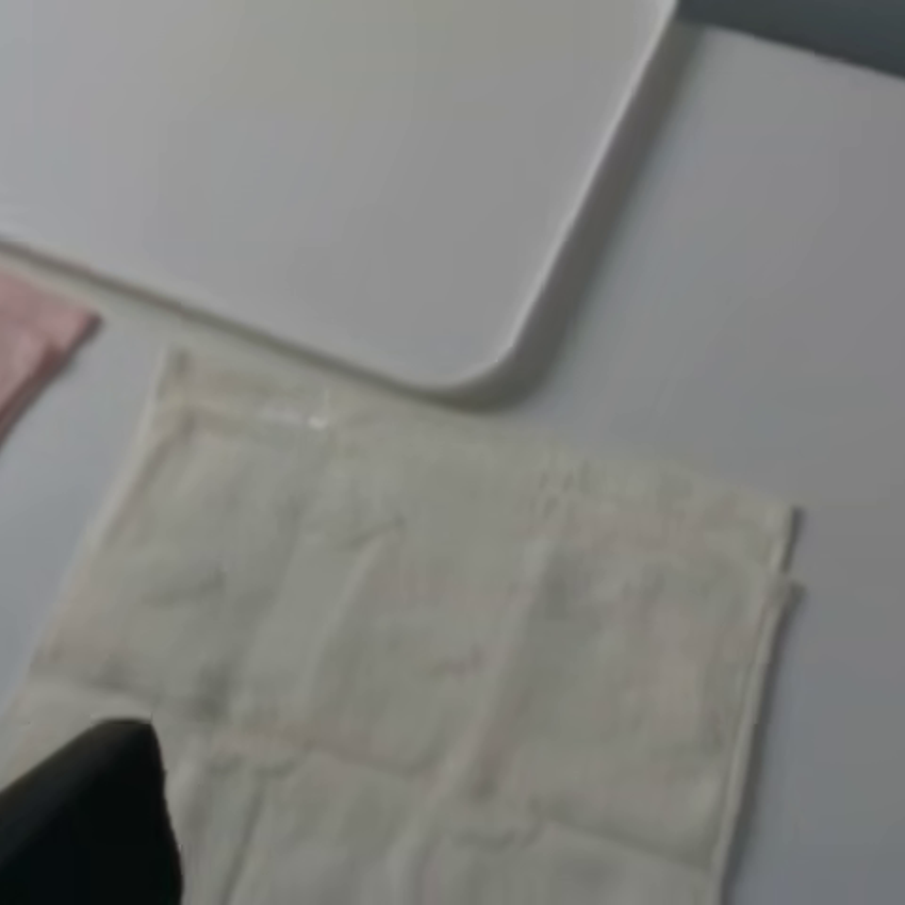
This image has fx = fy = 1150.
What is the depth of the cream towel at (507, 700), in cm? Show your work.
Actual size ≈ 24.9 cm
Endpoints: (62, 601), (750, 755)
Apparent size = √((750 - 62)² + (755 - 601)²) = 705 px
Distance = focal length × actual size / apparent size = 1150 × 24.9 / 705 = 40.6 cm
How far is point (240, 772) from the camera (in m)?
0.392
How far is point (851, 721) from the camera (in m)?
0.411
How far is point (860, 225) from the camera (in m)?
0.491
